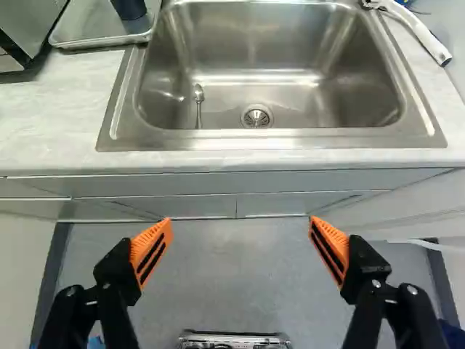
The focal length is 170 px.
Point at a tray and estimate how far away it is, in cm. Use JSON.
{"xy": [87, 22], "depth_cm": 41.2}
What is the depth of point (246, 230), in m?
1.103
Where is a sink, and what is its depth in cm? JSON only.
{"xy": [290, 137], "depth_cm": 31.1}
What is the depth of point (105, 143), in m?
0.304
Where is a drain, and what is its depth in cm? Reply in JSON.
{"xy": [256, 117], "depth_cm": 59.5}
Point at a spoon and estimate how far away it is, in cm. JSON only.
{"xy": [198, 94], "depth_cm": 58.7}
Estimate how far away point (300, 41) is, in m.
0.539
